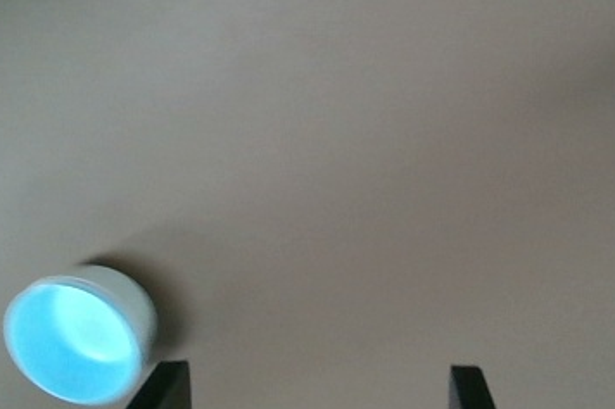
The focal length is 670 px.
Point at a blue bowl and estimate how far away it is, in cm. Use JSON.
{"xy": [69, 342], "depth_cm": 60.7}
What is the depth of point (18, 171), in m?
0.596
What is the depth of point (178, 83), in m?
0.546
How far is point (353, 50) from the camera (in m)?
0.515
